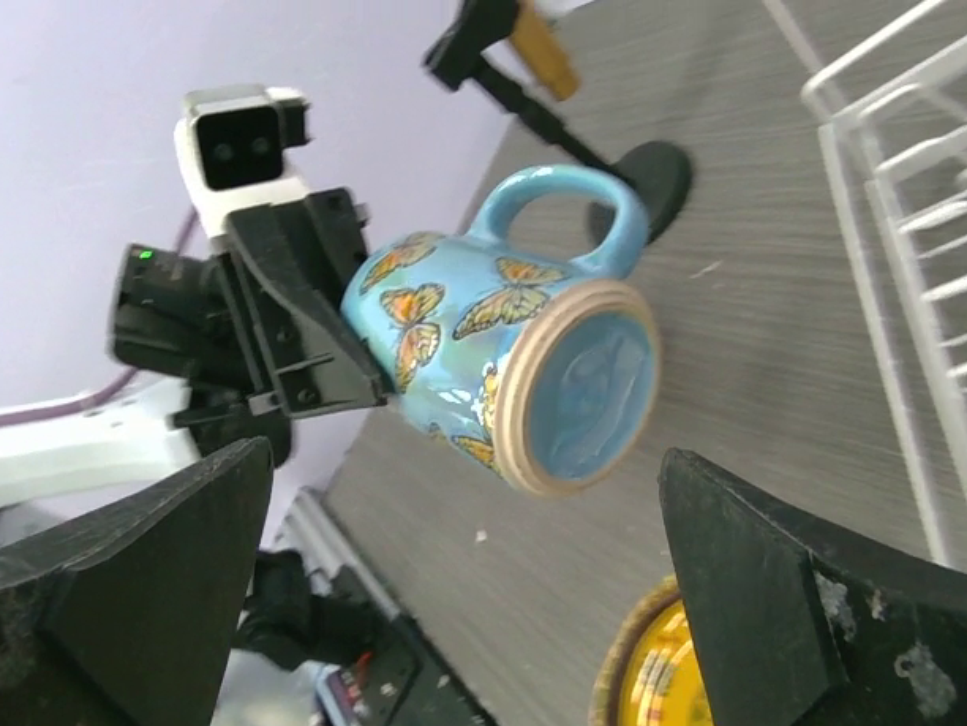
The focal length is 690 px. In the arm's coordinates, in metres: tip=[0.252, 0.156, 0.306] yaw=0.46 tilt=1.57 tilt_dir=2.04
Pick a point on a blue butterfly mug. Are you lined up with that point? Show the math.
Blue butterfly mug: pixel (506, 332)
Spot straight below the gripper: (961, 697)
Gap right in the image ≈ -0.019 m
Gap up in the image ≈ 0.072 m
Image right, in the arm's axes = (cos(yaw), sin(yaw)) = (cos(0.46), sin(0.46)) = (0.896, 0.444)
Image up, in the arm's axes = (-sin(yaw), cos(yaw)) = (-0.444, 0.896)
Move = gap right · image right + gap up · image up = -0.019 · (0.896, 0.444) + 0.072 · (-0.444, 0.896) = (-0.049, 0.056) m
Target = tip + move = (0.252, 0.156) + (-0.049, 0.056) = (0.203, 0.212) m
Distance to move = √((-0.049)² + 0.056²) = 0.074 m
Lined up (within 0.02 m)? 0.074 ≥ 0.02, so no
